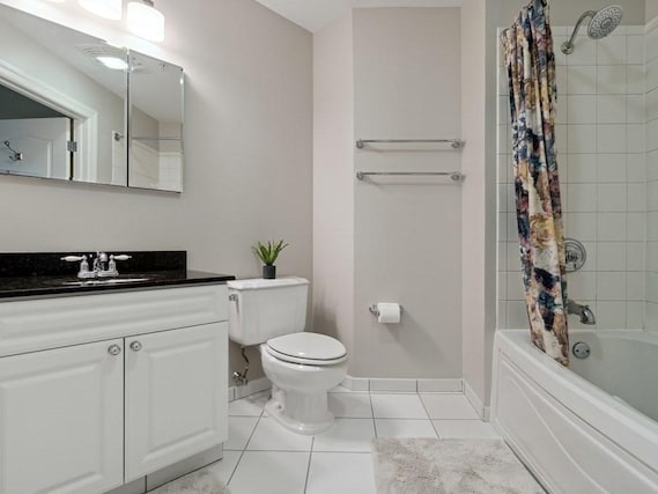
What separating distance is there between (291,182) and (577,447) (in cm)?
200

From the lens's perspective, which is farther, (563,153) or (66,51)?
(563,153)

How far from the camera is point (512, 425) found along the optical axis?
1.55 m

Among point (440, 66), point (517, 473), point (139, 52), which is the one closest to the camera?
point (517, 473)

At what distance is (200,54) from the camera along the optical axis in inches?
75.9

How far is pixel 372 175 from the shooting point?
218 cm

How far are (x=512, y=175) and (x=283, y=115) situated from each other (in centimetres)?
150

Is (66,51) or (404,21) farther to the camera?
(404,21)

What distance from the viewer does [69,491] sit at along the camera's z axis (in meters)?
1.12

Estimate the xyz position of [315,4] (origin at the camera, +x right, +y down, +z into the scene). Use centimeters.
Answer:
(-9, -157, 215)

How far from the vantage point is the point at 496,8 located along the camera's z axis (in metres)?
1.80

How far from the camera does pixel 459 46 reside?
213 centimetres

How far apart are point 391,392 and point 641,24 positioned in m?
2.59

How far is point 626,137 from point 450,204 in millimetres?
979

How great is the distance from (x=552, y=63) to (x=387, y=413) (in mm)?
2002

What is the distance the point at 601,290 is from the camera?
1781mm

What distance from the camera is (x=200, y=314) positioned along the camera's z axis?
4.63ft

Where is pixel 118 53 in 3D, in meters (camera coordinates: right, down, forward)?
(-1.01, -0.93, 1.64)

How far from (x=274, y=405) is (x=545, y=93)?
6.98 feet

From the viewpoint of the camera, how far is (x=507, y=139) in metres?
1.79

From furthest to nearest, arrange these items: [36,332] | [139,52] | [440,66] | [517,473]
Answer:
[440,66]
[139,52]
[517,473]
[36,332]

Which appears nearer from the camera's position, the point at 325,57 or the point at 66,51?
the point at 66,51

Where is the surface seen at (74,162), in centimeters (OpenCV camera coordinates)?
(-112, -37, 152)
